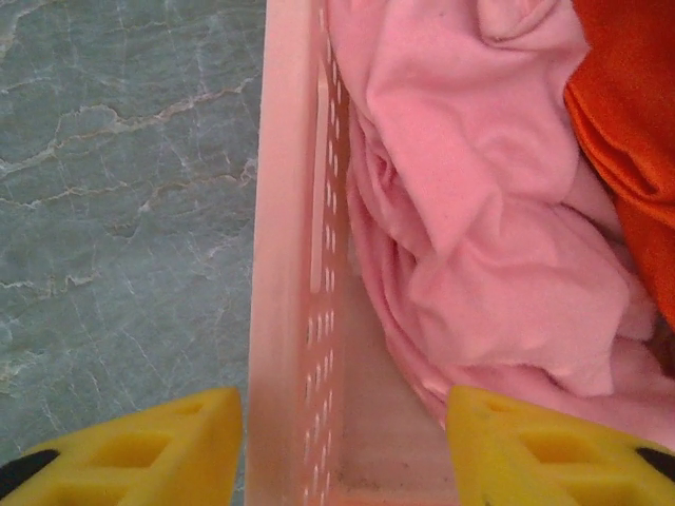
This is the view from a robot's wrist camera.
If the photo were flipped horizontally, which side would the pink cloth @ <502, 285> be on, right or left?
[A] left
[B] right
A
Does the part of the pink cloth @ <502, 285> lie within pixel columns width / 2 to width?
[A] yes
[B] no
A
